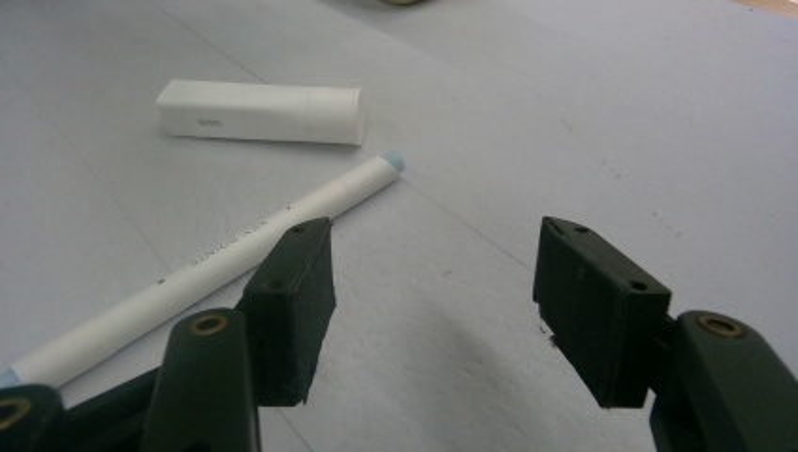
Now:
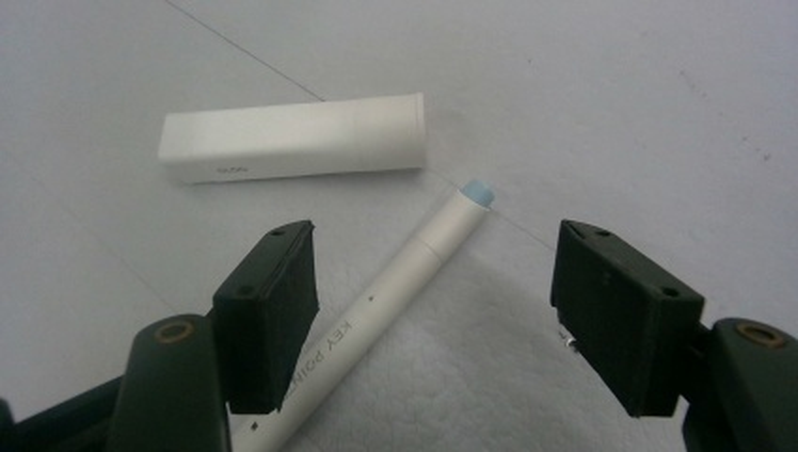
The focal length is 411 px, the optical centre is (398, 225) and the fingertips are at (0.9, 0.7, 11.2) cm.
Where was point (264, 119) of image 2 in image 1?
[242, 89]
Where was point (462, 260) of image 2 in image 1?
[371, 208]
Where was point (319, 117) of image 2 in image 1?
[282, 92]
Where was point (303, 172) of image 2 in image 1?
[264, 135]
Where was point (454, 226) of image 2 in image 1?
[368, 176]
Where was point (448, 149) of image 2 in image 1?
[379, 142]
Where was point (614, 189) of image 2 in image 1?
[503, 180]
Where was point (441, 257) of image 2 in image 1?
[355, 198]
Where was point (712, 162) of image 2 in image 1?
[578, 173]
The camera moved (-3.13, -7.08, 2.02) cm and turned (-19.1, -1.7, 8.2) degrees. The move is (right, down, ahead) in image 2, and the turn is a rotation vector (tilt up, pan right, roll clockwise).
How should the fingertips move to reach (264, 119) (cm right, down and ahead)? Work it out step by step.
Match in image 1: (242, 89)
Lens distortion: small
Corrected for the turn = (242, 89) rotated by (19.1, 1.7, -8.2) degrees = (198, -56)
Parallax in y = -56 - 119 = -175 px
Pixels from centre = -56 - 225 = -281 px
Depth = (focal length · move down - pixels from centre · move ahead) / parallax = (411 · (-7.08) - (-281) · 2.02) / (-175) = (-2909.88 - (-567.62)) / (-175) = -2342.26 / (-175) = 13.4 cm
Right of the camera = (x - centre x) · depth / focal length = (264 - 398) · 13.4 / 411 = -4.4 cm
Down from the camera = (y - centre y) · depth / focal length = (119 - 225) · 13.4 / 411 = -3.5 cm
Offset = (right, down, depth) - fingertips = (-4.4, -3.5, 13.4) - (0.9, 0.7, 11.2) = (-5.3, -4.2, 2.2) cm
Between the fingers? no
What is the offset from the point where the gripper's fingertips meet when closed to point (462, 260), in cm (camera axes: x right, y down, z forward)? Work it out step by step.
Match in image 1: (371, 208)
Lens distortion: small
Corrected for the turn = (371, 208) rotated by (19.1, 1.7, -8.2) degrees = (369, 68)
Parallax in y = 68 - 260 = -192 px
Pixels from centre = 68 - 225 = -157 px
Depth = (focal length · move down - pixels from centre · move ahead) / parallax = (411 · (-7.08) - (-157) · 2.02) / (-192) = (-2909.88 - (-317.14)) / (-192) = -2592.74 / (-192) = 13.5 cm
Right of the camera = (x - centre x) · depth / focal length = (462 - 398) · 13.5 / 411 = 2.1 cm
Down from the camera = (y - centre y) · depth / focal length = (260 - 225) · 13.5 / 411 = 1.1 cm
Offset = (right, down, depth) - fingertips = (2.1, 1.1, 13.5) - (0.9, 0.7, 11.2) = (1.2, 0.4, 2.3) cm
Between the fingers? no
